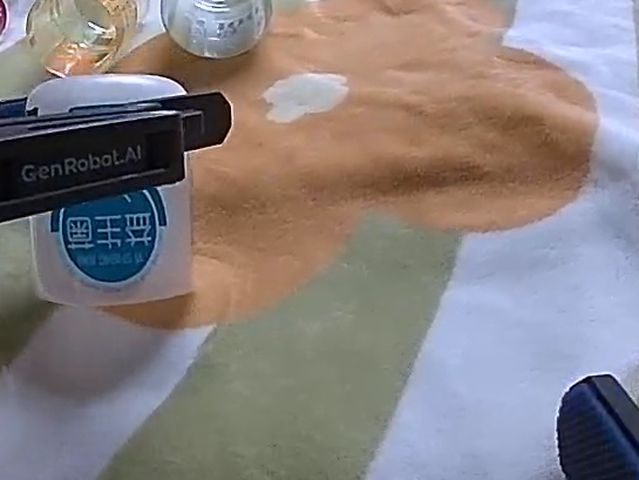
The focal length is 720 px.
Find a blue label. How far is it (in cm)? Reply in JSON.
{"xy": [113, 241], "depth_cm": 22.9}
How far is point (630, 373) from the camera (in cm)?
17.5
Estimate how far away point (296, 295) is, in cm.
24.9
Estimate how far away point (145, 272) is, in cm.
23.4
